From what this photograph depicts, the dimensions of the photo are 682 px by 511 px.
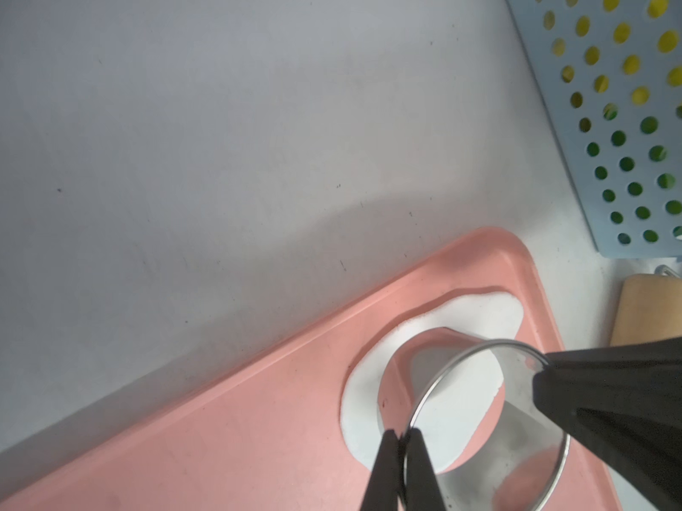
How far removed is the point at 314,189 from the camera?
152 millimetres

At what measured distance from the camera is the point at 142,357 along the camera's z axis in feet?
0.448

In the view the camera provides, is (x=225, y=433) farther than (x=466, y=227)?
No

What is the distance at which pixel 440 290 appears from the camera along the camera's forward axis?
163 millimetres

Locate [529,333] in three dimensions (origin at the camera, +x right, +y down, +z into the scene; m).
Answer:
(0.128, 0.050, 0.177)

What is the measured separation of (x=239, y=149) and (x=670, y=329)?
0.286m

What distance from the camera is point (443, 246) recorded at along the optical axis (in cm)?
16.5

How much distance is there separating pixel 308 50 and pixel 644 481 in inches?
8.28

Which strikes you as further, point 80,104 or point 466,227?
point 466,227

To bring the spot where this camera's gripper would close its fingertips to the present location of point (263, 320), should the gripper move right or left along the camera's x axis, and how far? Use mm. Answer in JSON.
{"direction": "left", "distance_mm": 50}

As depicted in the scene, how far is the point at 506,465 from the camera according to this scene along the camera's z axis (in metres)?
0.114

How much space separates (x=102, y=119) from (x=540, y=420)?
0.735ft

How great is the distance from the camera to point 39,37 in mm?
135

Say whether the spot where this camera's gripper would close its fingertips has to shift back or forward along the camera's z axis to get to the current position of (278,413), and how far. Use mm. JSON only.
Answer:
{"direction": "forward", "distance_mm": 53}

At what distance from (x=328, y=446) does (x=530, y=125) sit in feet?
0.737

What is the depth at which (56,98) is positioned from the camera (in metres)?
0.134

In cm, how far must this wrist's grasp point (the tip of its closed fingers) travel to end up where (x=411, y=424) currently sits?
1.2

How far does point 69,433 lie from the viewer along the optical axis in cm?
13.1

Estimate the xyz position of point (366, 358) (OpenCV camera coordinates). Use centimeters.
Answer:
(1.5, 5.2, 15.2)

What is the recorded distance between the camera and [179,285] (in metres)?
0.140

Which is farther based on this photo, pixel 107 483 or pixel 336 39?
pixel 336 39

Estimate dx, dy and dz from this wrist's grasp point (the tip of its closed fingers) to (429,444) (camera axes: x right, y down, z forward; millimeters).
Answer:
(28, 29, 34)

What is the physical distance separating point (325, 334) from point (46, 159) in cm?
13.2

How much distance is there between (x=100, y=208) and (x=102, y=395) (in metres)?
0.074

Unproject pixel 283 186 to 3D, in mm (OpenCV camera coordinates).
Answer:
(-27, -32, 150)
